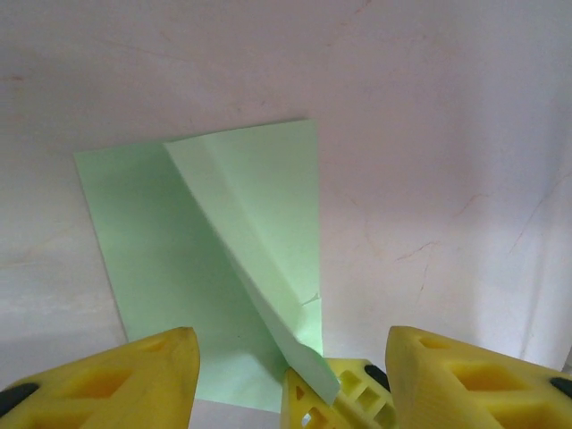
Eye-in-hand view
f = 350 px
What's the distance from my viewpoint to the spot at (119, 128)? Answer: roughly 12.1 cm
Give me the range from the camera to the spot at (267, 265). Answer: roughly 17.3 cm
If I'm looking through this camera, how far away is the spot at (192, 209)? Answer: roughly 14.4 cm
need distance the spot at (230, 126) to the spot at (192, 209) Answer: roughly 3.7 cm
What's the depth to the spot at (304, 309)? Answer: roughly 19.6 cm
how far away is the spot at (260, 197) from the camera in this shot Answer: roughly 16.0 cm
